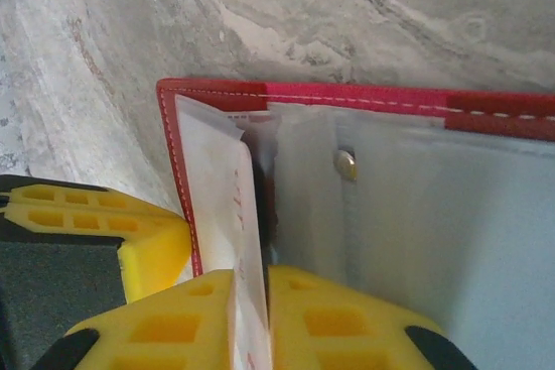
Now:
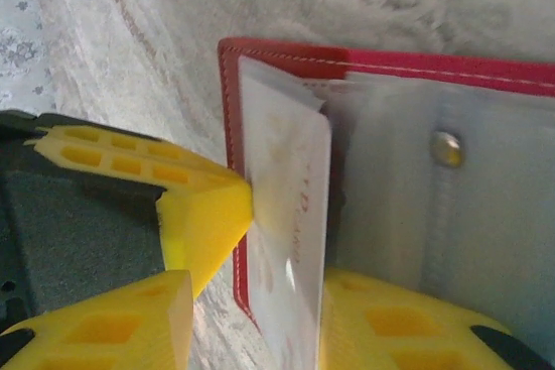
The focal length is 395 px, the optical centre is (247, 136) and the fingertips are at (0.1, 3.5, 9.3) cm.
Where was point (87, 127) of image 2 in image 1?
[40, 185]
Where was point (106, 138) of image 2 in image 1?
[60, 195]
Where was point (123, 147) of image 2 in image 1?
[77, 203]
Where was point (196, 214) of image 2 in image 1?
[149, 255]
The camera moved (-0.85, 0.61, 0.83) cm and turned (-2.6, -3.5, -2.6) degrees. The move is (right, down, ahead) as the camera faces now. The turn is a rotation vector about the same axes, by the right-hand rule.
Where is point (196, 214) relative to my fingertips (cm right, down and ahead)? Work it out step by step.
Same point in image 1: (149, 255)
Lens distortion: small, but the shift is too small to rely on once the turn is undone
Estimated depth ≈ 10.1 cm
Right of the camera = (x - centre x) · depth / focal length = (196 - 247) · 10.1 / 395 = -1.3 cm
Down from the camera = (y - centre y) · depth / focal length = (214 - 136) · 10.1 / 395 = 2.0 cm
Offset = (right, down, depth) - fingertips = (-1.3, 2.0, 10.1) - (0.1, 3.5, 9.3) = (-1.4, -1.5, 0.8) cm
If I closed now, would that point be between the fingertips? maybe
